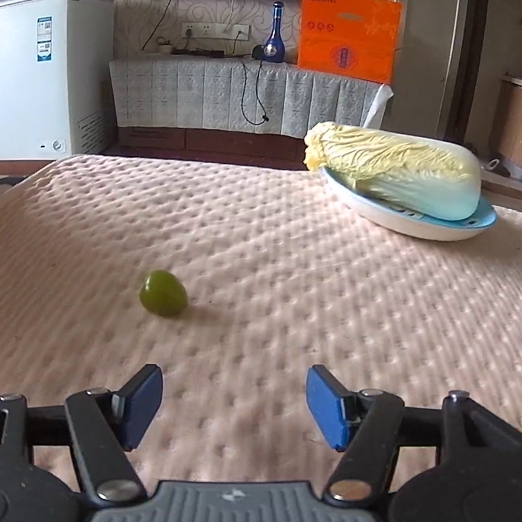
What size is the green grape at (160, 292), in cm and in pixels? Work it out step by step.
True size ≈ 3.0 cm
Endpoints: (143, 284), (186, 305)
Size in pixels = √((186 − 143)² + (305 − 284)²) = 48 px
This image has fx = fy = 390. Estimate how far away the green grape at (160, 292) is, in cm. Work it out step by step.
Depth = focal length × true size ÷ size in pixels = 390 × 3.0 ÷ 48 = 24.4 cm
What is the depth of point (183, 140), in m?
1.685
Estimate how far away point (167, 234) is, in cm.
32.4
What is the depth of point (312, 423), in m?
0.184
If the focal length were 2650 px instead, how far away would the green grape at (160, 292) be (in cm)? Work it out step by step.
Depth = focal length × true size ÷ size in pixels = 2650 × 3.0 ÷ 48 = 165.6 cm
